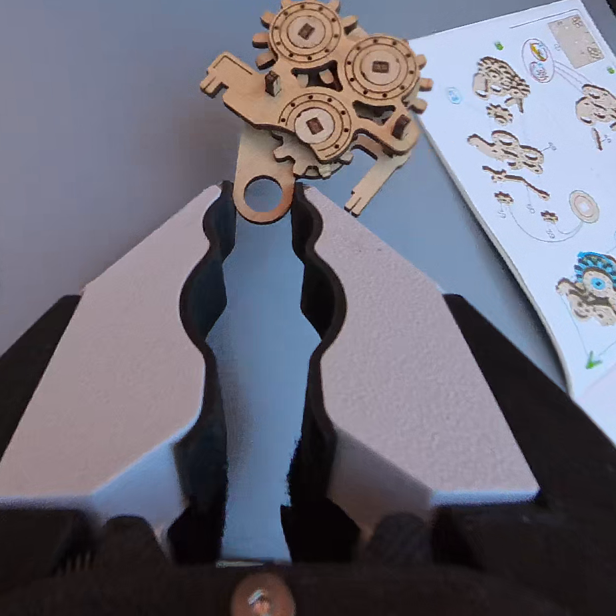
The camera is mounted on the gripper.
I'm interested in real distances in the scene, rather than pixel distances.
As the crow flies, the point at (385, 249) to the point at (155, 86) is 4 in.
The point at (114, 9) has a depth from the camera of 6 in.
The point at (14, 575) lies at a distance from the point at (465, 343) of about 3 in.
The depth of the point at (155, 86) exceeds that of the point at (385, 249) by 2 in.
